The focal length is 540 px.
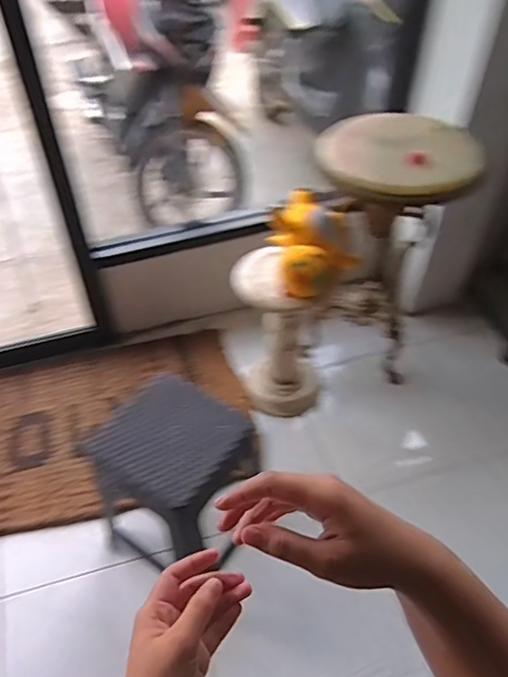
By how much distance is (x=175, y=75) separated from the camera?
227.7 cm

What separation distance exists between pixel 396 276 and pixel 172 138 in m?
1.20

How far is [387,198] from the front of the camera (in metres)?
1.52

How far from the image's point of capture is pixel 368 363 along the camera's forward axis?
2367 mm

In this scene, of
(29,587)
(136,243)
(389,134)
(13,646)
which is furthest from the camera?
(136,243)

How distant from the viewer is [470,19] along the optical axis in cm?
153.6

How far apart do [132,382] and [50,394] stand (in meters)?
0.28

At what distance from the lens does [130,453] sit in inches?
43.24

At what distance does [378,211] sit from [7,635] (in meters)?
1.47

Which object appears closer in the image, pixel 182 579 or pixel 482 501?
pixel 182 579

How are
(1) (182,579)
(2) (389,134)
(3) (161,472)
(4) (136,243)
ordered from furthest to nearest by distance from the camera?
(4) (136,243)
(2) (389,134)
(3) (161,472)
(1) (182,579)

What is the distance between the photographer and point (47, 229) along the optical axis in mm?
2288

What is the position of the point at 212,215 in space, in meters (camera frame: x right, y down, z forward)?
(-0.182, -0.503, 2.342)

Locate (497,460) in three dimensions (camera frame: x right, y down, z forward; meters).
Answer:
(0.743, 0.383, 1.696)

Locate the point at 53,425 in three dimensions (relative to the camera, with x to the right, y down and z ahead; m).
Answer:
(-0.646, 0.281, 1.671)

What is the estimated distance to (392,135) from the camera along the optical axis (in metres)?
1.57

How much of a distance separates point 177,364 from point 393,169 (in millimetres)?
895

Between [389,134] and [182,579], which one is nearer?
[182,579]

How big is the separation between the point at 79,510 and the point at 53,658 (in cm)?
40.7

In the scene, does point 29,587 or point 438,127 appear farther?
point 438,127

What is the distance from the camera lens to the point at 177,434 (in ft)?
3.64

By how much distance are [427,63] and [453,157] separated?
0.38 meters

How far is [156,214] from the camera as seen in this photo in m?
2.44
